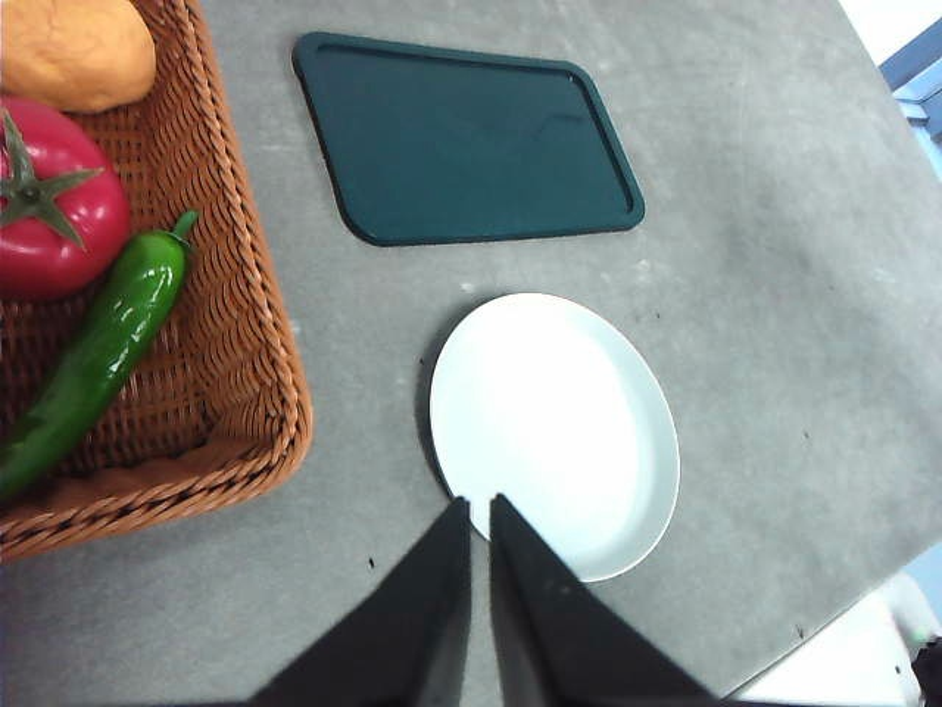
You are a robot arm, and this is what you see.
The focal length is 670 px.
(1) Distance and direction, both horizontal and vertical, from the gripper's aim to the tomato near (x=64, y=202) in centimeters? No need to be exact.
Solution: 17 cm left, 3 cm up
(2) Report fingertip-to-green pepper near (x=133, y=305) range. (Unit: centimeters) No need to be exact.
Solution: 25 cm
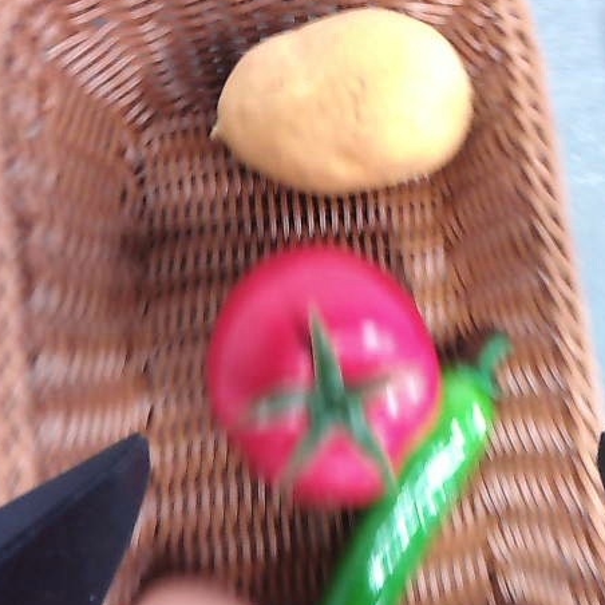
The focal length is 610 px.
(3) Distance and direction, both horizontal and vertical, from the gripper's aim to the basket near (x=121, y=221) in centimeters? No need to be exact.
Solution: 10 cm left, 2 cm up
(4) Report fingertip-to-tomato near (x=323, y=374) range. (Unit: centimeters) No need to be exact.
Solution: 6 cm
